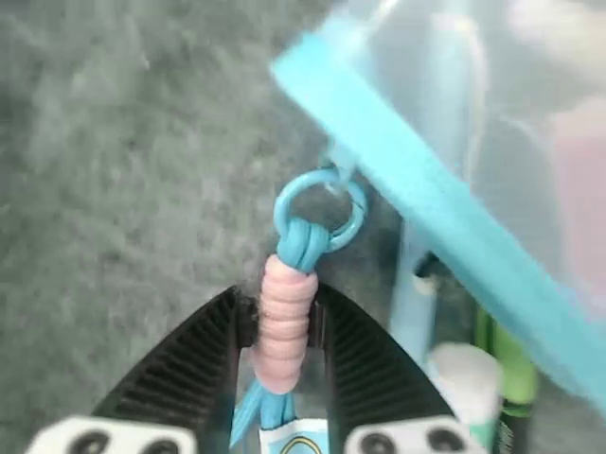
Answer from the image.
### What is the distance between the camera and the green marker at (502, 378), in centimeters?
13.4

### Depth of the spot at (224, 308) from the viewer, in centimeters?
11.7

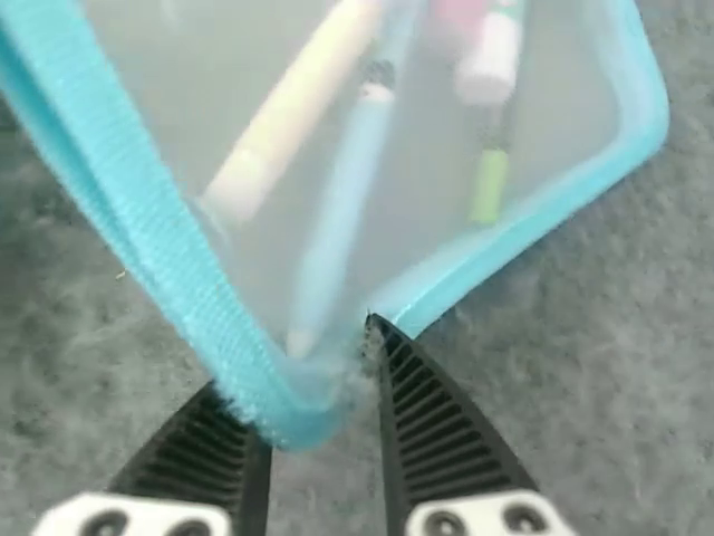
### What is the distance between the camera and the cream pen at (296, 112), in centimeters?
15.5

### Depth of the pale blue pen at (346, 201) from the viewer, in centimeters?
15.9

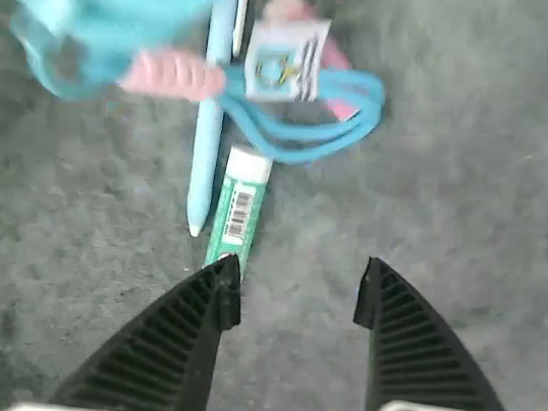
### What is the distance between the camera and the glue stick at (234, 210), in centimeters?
22.6

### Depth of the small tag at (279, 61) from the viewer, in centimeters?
20.7

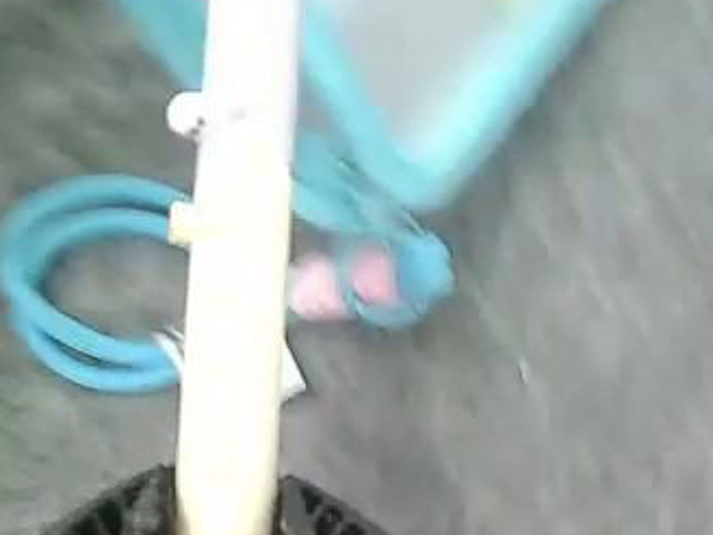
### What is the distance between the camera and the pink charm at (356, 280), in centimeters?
24.1

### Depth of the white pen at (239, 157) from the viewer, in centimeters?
14.0

